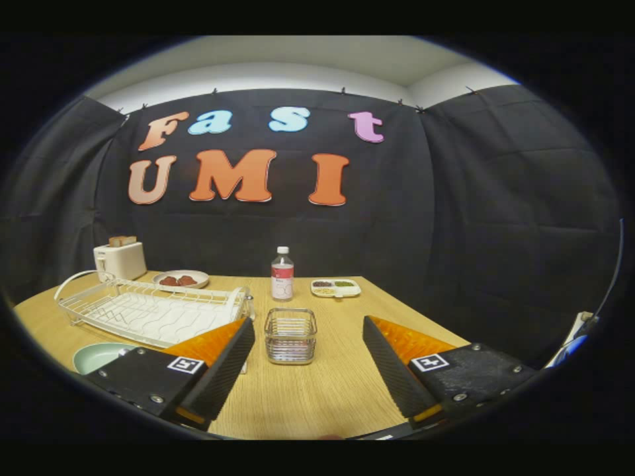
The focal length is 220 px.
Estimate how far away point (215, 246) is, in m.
0.83
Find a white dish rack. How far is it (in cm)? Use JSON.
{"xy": [154, 311], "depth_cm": 41.9}
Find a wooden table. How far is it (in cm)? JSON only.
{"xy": [336, 390], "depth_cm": 23.9}
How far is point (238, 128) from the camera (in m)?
0.78
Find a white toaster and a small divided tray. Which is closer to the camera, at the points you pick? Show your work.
White toaster: at (120, 259), depth ~ 54.7 cm
Small divided tray: at (336, 287), depth ~ 68.4 cm
Compare the depths: 54.7 < 68.4
Closer to the camera: white toaster
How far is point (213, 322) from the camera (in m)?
0.42
